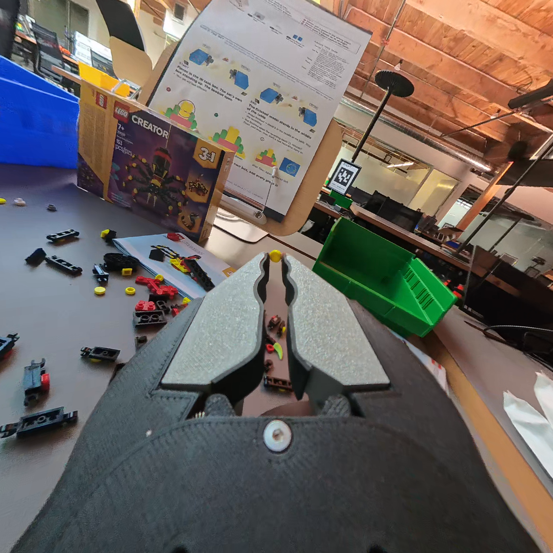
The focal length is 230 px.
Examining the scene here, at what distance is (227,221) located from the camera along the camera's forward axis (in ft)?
1.634

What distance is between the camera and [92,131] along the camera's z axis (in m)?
0.315

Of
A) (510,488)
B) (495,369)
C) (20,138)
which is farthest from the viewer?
(495,369)

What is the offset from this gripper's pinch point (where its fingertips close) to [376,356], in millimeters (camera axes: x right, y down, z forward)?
(32, 39, -80)

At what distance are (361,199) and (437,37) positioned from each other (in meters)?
2.796

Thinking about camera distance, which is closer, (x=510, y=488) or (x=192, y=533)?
(x=192, y=533)

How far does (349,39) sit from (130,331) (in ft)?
2.110

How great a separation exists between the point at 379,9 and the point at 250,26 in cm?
538.6

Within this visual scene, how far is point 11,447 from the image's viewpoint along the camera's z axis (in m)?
0.111

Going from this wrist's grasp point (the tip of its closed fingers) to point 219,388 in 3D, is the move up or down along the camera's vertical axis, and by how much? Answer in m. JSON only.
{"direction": "down", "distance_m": 0.045}

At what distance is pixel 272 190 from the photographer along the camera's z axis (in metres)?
0.404

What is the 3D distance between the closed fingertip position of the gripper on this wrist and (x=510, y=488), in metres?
0.314

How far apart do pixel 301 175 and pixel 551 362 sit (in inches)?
30.00

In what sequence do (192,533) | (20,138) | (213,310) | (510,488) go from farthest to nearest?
(20,138)
(510,488)
(213,310)
(192,533)

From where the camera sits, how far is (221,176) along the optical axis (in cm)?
32.6

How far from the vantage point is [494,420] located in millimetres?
260

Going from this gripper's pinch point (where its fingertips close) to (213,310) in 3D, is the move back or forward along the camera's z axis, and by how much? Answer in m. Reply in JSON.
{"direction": "back", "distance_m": 0.063}

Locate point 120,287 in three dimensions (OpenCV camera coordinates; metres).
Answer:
(-0.150, 0.011, 0.223)

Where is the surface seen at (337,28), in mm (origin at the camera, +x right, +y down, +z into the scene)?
(121, -496, 464)

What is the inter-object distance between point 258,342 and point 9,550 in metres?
0.129

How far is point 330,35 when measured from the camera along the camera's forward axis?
1.498 feet

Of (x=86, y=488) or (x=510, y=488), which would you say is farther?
(x=510, y=488)

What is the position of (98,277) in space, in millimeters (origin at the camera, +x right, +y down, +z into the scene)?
(-167, 1, 217)

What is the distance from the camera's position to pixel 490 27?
302.1cm

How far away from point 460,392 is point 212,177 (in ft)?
1.456

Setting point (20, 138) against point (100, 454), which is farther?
point (20, 138)

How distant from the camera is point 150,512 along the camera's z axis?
40mm
